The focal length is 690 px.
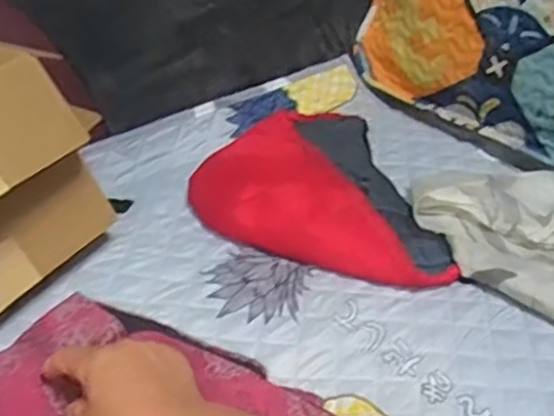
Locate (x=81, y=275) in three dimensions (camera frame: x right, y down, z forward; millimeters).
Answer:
(-191, 68, 696)

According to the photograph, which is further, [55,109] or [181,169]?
[181,169]

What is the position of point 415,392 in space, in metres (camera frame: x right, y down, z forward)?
(0.120, 0.160, 0.581)

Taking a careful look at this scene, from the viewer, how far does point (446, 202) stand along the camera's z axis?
29.71 inches

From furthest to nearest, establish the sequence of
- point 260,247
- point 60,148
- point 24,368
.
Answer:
1. point 260,247
2. point 60,148
3. point 24,368

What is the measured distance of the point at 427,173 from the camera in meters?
0.891

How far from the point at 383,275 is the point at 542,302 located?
0.525 feet

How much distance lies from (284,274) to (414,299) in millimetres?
136

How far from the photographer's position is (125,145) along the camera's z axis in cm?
90.2

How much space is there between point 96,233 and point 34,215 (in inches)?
2.84

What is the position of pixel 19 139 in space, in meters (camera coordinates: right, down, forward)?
(-0.214, -0.055, 0.613)

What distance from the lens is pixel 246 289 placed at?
69.3 centimetres

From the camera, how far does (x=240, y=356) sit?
600 mm

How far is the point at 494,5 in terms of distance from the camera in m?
1.025

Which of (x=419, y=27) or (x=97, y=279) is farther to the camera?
(x=419, y=27)

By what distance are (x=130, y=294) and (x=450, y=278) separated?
1.053 ft

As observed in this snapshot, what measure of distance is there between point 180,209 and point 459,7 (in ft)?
1.797

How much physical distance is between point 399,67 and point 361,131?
0.235 metres

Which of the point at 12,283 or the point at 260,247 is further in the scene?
the point at 260,247

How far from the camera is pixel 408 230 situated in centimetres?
75.1

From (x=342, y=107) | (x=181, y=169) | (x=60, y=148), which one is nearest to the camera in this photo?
(x=60, y=148)

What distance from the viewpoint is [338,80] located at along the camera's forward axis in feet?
3.635

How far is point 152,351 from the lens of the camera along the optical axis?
20.03 inches
